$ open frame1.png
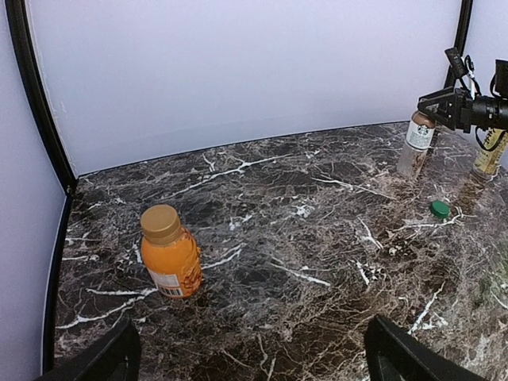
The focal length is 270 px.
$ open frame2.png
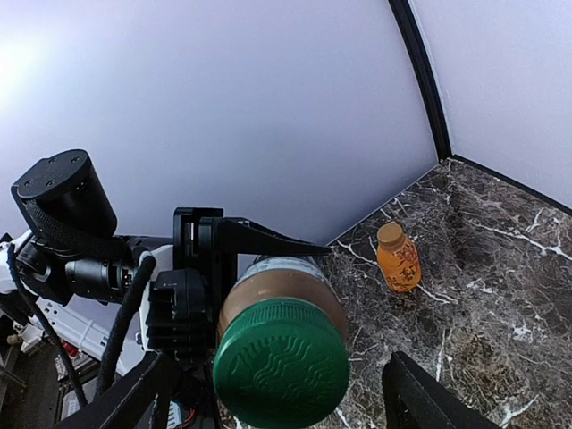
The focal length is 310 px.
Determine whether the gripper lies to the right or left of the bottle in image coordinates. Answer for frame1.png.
right
